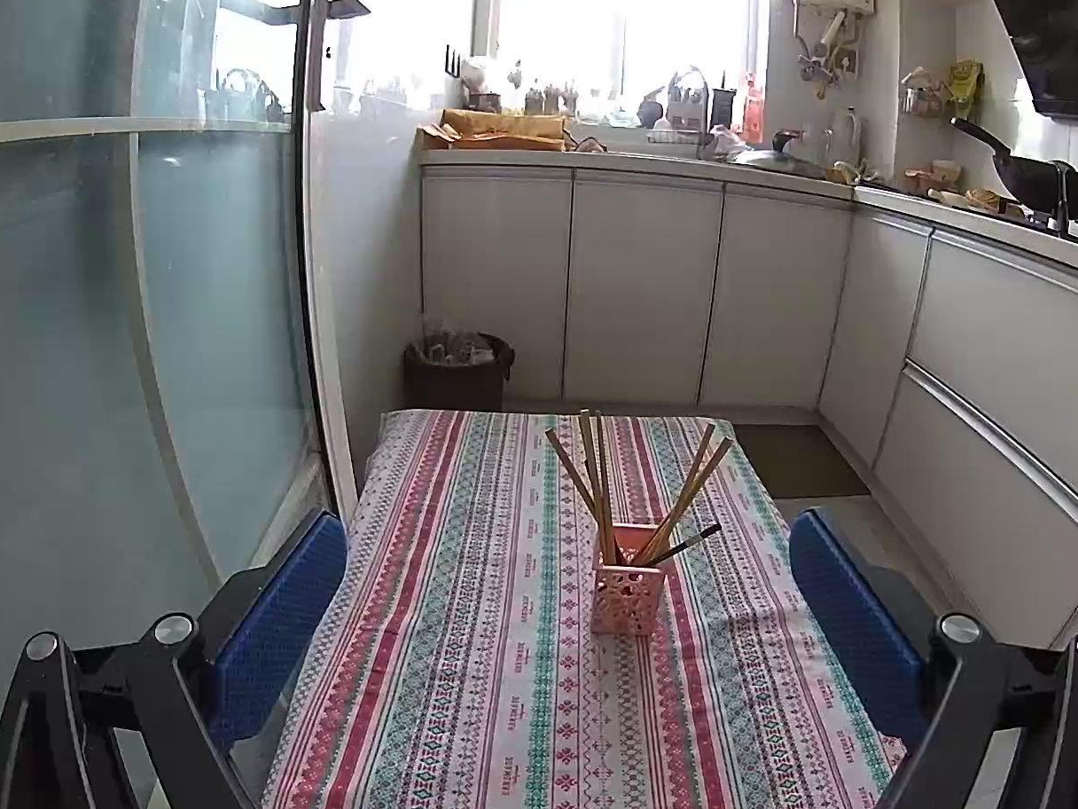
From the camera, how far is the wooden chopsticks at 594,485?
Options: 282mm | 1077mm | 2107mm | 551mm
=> 551mm
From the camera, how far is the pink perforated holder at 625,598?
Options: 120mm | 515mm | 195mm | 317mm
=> 515mm
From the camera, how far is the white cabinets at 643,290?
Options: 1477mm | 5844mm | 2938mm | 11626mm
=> 1477mm
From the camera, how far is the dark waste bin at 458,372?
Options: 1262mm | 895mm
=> 1262mm
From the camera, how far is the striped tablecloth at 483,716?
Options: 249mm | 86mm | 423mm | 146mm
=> 423mm
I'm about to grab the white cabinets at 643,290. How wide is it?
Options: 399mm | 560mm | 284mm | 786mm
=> 399mm
